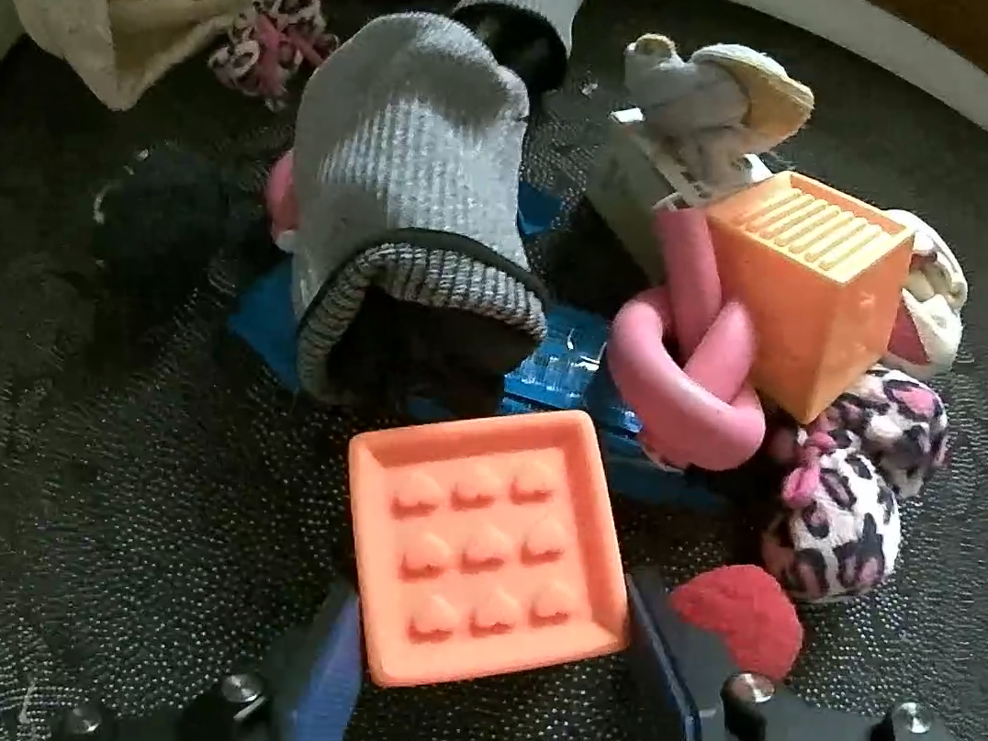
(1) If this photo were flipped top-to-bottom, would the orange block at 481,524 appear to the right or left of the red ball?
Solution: Left
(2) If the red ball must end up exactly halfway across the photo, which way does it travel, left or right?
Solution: Left
